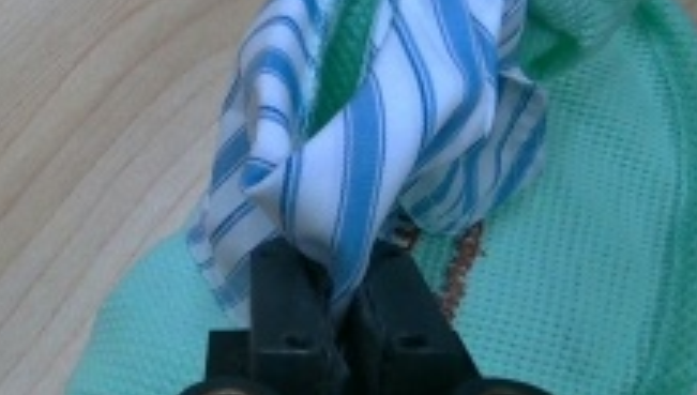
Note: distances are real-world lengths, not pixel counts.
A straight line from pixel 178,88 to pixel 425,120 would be 12.0 cm long.
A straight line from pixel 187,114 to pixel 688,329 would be 13.9 cm long.
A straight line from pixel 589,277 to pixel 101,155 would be 13.0 cm long.
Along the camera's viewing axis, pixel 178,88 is 19.3 cm out.
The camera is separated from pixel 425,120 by 9.0 cm.
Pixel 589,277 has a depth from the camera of 18.4 cm.
